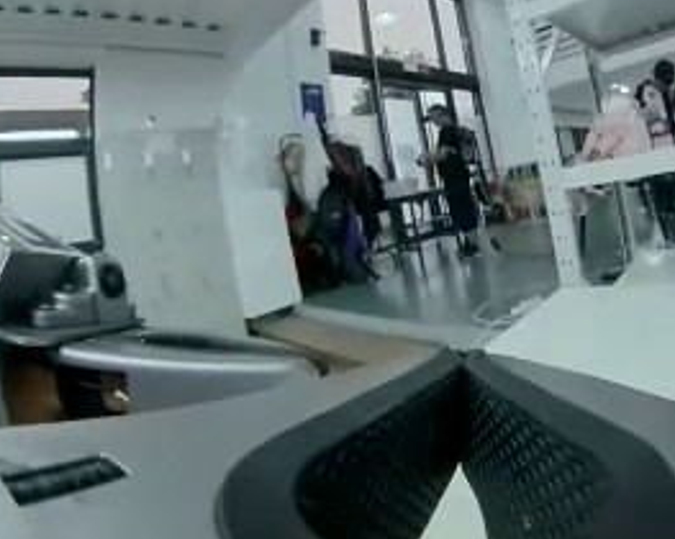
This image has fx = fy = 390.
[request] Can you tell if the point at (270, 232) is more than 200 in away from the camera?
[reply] no
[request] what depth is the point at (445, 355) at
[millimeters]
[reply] 113 mm
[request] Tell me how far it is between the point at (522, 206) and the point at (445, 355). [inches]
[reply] 201.8 in
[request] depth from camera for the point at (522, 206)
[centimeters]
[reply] 461.0 cm
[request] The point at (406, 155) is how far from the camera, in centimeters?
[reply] 482.1 cm
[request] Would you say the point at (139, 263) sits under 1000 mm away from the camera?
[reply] no
